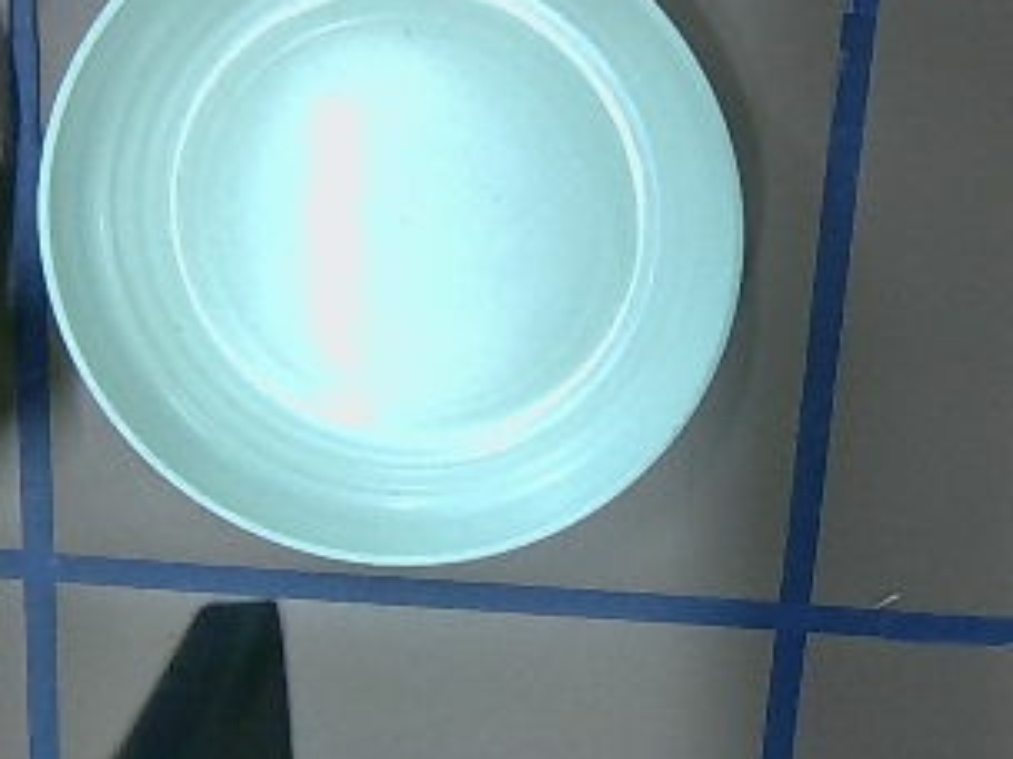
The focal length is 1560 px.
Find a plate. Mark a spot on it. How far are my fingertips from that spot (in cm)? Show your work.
Where the fingertips would meet: at (752, 629), depth ≈ 15.9 cm
Plate: at (394, 221), depth ≈ 45.3 cm
Ahead = object depth − fingertip depth = 45.3 − 15.9 = 29.4 cm
Right of the fingertips ≈ -8.3 cm
Down from the fingertips ≈ -4.7 cm
Distance = √(ahead² + right² + down²) = √(29.4² + (-8.3)² + (-4.7)²) = 30.9 cm
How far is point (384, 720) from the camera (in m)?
0.50
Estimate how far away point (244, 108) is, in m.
0.44
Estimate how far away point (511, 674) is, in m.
0.50
